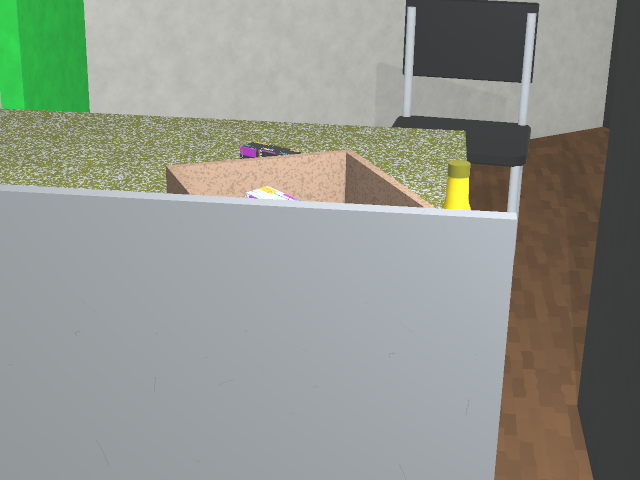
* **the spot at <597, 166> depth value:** 4.72m
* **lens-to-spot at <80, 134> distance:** 2.41m
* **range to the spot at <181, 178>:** 1.57m
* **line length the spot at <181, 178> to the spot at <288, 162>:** 0.19m
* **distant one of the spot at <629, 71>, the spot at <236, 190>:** the spot at <629, 71>
